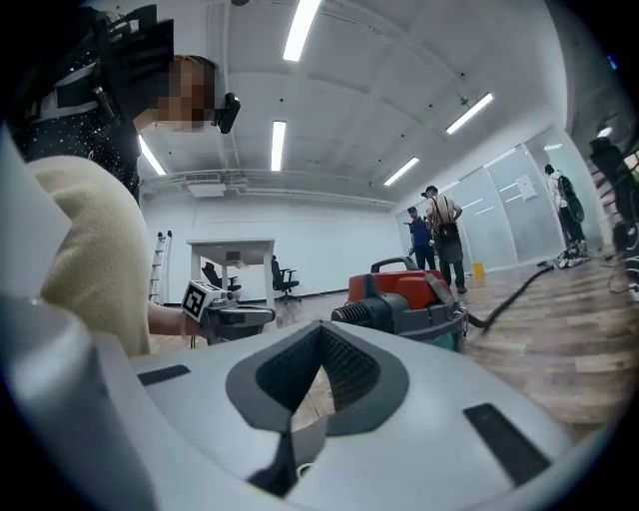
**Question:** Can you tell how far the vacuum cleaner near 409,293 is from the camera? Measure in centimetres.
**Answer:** about 28.0 centimetres

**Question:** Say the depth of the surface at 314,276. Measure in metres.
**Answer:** about 4.211 metres

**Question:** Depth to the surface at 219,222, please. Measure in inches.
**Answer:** about 146.4 inches

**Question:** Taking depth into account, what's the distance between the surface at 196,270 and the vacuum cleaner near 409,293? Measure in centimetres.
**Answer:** about 119.2 centimetres

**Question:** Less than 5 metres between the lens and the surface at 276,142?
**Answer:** yes

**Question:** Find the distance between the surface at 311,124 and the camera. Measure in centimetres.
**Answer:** about 289.4 centimetres

